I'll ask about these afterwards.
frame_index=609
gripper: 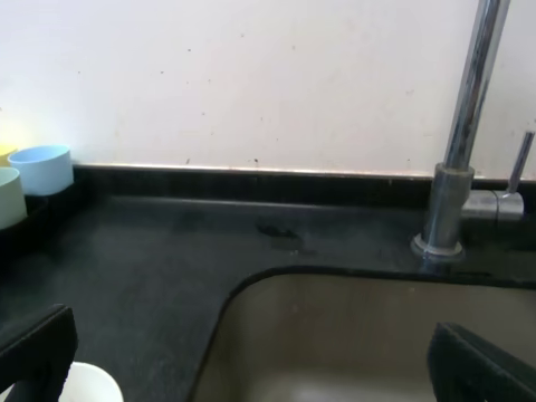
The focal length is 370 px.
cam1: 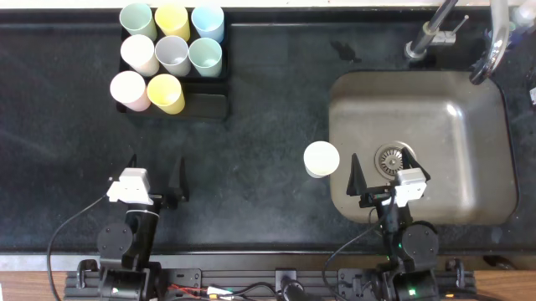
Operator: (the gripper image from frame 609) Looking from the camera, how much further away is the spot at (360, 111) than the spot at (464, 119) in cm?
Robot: 10.9 centimeters
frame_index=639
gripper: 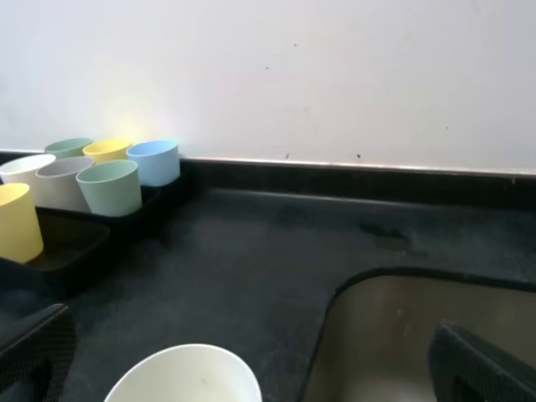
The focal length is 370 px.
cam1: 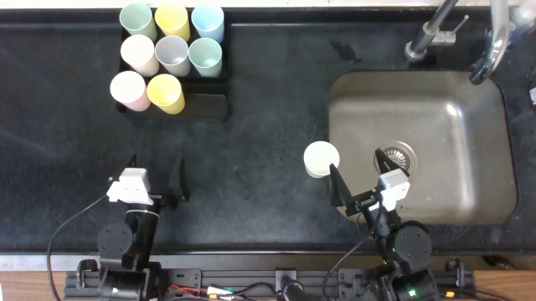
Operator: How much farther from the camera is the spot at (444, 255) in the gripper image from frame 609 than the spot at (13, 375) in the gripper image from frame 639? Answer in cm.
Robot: 32.5 centimeters
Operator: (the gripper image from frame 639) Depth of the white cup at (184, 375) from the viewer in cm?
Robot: 18.4 centimeters
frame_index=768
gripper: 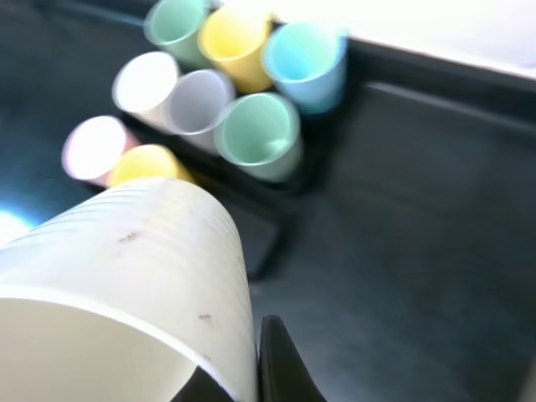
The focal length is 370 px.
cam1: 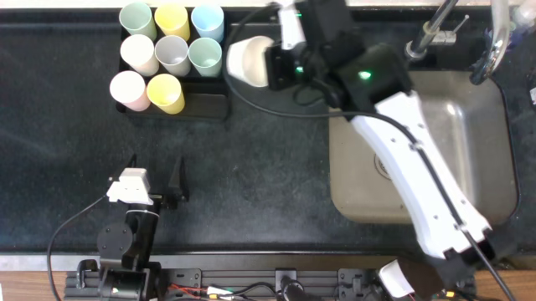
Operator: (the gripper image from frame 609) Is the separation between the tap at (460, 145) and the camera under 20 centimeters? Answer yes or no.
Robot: No
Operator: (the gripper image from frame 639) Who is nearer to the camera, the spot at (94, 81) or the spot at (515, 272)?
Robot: The spot at (515, 272)
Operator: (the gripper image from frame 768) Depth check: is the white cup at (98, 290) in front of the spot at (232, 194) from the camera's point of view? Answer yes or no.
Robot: Yes
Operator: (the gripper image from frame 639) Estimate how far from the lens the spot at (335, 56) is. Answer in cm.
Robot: 45.4 centimeters
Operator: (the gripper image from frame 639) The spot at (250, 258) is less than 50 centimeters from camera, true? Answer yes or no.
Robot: Yes
